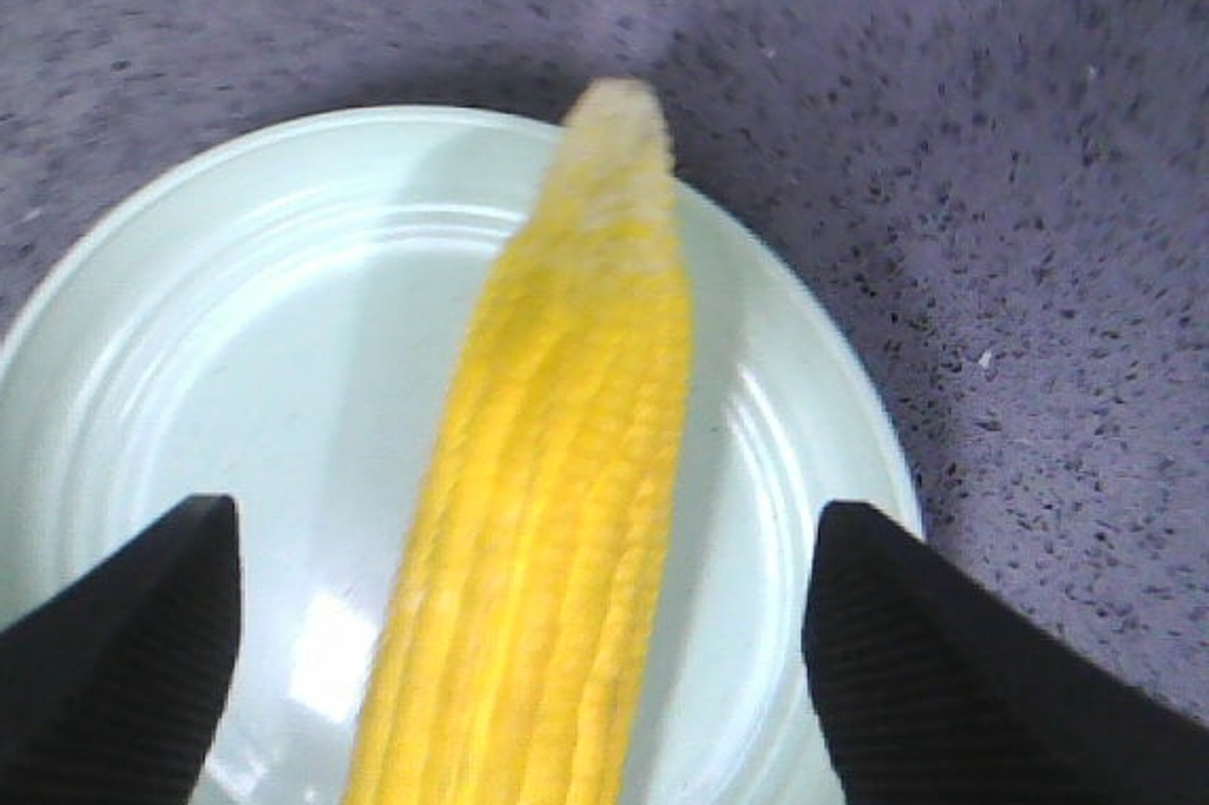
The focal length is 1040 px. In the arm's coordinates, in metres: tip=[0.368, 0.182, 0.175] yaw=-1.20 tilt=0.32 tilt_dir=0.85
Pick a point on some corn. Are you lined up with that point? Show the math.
Corn: at (512, 653)
Spot straight below the gripper: (570, 476)
Gap right in the image ≈ -0.009 m
Gap up in the image ≈ -0.029 m
Image right, in the arm's axes = (cos(yaw), sin(yaw)) = (cos(-1.20), sin(-1.20)) = (0.362, -0.932)
Image up, in the arm's axes = (-sin(yaw), cos(yaw)) = (0.932, 0.362)
Move = gap right × image right + gap up × image up = -0.009 × (0.362, -0.932) + (-0.029) × (0.932, 0.362) = (-0.030, -0.002) m
Goal = tip + move = (0.368, 0.182) + (-0.030, -0.002) = (0.338, 0.180) m
Distance to move = √((-0.030)² + (-0.002)²) = 0.030 m
Lined up (within 0.02 m)? 0.030 ≥ 0.02, so no
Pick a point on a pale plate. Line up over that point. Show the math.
Pale plate: at (248, 337)
Spot straight below the gripper: (570, 476)
Gap right in the image ≈ -0.078 m
Gap up in the image ≈ 0.013 m
Image right, in the arm's axes = (cos(yaw), sin(yaw)) = (cos(-1.20), sin(-1.20)) = (0.362, -0.932)
Image up, in the arm's axes = (-sin(yaw), cos(yaw)) = (0.932, 0.362)
Move = gap right × image right + gap up × image up = -0.078 × (0.362, -0.932) + 0.013 × (0.932, 0.362) = (-0.016, 0.077) m
Goal = tip + move = (0.368, 0.182) + (-0.016, 0.077) = (0.352, 0.259) m
Distance to move = √((-0.016)² + 0.077²) = 0.079 m
Lined up before the move (within 0.02 m)? 0.079 ≥ 0.02, so no
